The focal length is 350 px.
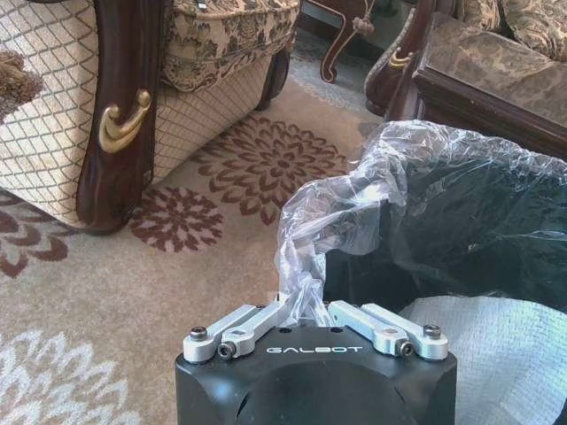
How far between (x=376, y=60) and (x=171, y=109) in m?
1.89

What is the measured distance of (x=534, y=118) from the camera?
458mm

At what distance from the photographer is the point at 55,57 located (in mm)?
477

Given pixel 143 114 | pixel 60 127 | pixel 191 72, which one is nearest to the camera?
pixel 60 127

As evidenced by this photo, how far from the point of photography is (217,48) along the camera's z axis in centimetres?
64.9

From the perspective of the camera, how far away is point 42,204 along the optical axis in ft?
1.97

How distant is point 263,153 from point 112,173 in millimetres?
570

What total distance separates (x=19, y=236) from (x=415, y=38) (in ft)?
4.80

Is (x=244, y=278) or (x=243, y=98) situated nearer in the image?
(x=244, y=278)

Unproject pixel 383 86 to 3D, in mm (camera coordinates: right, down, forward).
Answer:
(441, -593, 1552)

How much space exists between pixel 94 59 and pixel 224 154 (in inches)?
22.32

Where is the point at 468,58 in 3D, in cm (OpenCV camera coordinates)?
(31.7, -27.6, 59.6)

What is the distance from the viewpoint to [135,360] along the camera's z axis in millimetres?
571

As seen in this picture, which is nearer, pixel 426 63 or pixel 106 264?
pixel 426 63

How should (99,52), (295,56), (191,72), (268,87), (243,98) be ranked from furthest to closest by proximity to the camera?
(295,56) → (268,87) → (243,98) → (191,72) → (99,52)

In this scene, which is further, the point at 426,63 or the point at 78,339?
the point at 78,339

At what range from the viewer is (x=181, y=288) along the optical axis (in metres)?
0.69

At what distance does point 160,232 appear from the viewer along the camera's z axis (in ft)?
2.52

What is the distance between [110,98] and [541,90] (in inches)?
28.22

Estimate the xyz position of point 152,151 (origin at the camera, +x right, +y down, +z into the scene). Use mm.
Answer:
(-272, -137, 715)

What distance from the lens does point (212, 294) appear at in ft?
2.30

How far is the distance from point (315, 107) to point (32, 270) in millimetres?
1185

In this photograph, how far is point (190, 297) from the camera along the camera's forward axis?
2.242 feet
